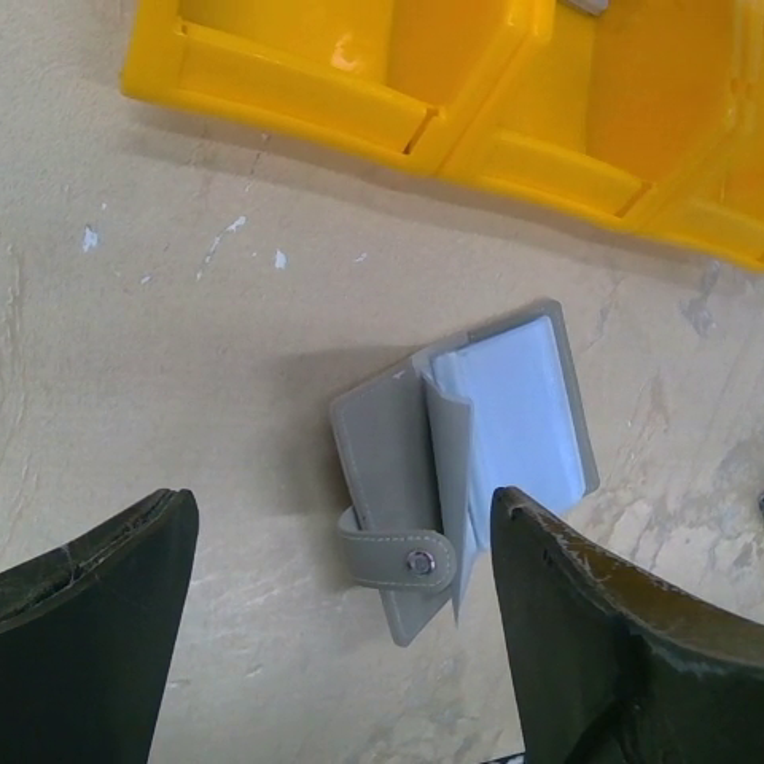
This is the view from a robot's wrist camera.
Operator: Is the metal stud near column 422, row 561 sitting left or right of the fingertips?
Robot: Right.
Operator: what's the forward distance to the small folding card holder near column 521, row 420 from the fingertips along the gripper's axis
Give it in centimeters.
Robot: 12.5cm.
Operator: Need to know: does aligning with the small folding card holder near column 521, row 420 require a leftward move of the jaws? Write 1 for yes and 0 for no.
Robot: 0
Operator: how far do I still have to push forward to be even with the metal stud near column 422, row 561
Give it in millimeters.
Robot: 35mm.
